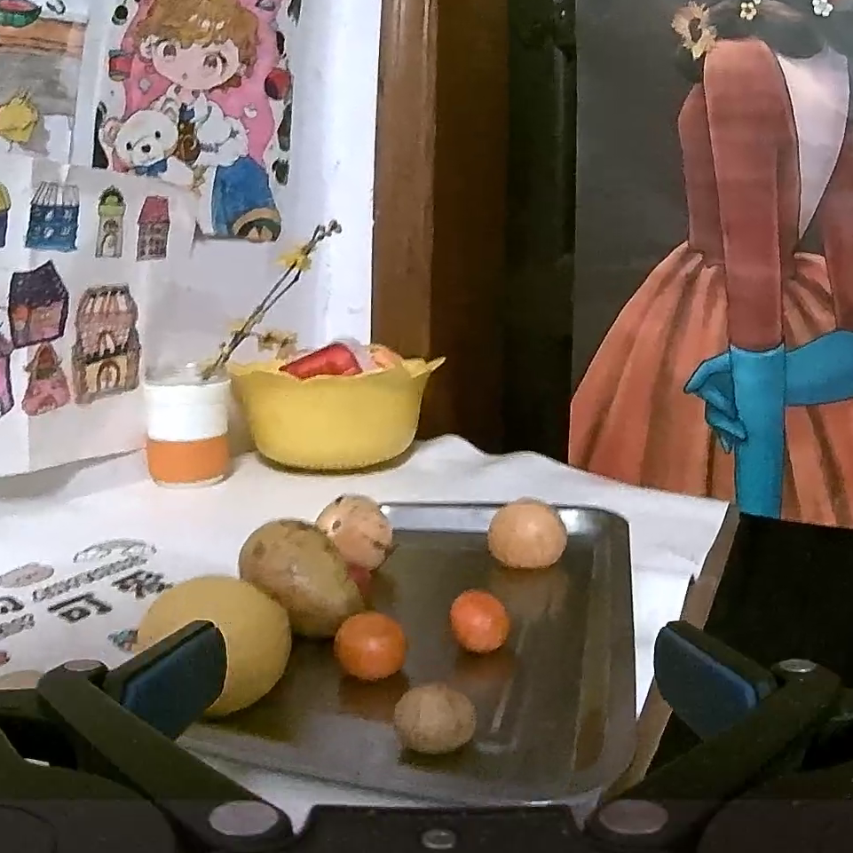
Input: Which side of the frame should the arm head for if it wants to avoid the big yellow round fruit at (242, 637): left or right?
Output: Right.
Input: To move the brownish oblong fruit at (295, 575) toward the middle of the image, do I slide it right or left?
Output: Right.
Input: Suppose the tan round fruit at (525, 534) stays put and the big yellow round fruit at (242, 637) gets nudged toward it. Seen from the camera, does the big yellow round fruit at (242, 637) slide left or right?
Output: Right.
